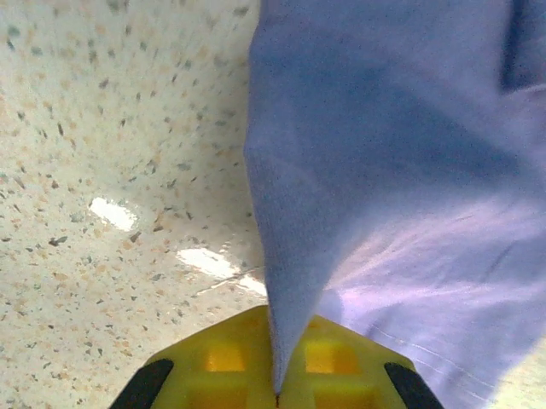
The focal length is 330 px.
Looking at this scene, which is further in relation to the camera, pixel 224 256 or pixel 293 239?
pixel 224 256

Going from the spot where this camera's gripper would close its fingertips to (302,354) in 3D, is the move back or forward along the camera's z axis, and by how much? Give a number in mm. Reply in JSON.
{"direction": "back", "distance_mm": 26}

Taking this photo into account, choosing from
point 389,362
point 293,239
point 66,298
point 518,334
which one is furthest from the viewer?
point 518,334

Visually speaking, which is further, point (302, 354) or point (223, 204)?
point (223, 204)

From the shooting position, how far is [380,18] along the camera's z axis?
0.340 feet

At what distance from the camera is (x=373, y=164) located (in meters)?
0.114

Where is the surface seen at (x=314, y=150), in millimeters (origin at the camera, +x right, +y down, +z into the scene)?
(14, -18, 111)

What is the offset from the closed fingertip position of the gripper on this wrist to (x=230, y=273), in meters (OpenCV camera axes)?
(-0.017, -0.008, 0.033)

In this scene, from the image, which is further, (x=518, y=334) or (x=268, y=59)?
(x=518, y=334)

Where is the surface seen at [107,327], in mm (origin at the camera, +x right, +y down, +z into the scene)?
(-64, 48, 128)

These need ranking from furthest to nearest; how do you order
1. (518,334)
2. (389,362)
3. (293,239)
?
(518,334) > (293,239) > (389,362)

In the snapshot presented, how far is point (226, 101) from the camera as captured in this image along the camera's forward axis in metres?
0.107

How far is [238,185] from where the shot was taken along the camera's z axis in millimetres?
115

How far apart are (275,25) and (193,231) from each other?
0.239 ft

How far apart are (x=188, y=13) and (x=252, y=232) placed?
7.3 cm

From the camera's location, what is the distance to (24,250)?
115 millimetres

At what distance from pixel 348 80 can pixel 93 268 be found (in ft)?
0.365

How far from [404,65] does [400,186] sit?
4.0cm

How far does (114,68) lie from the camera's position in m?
0.100

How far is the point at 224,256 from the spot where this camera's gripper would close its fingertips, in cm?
3.9

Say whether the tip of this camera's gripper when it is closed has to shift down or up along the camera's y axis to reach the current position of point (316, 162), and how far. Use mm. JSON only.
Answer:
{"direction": "up", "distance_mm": 48}

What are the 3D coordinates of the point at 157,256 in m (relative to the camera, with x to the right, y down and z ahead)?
(-0.042, 0.019, 0.121)

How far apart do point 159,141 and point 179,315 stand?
0.068 m

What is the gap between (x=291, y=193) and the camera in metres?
0.110

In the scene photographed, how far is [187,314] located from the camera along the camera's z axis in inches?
5.13

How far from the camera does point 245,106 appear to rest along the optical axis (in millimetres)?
108

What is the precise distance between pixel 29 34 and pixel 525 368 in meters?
0.241
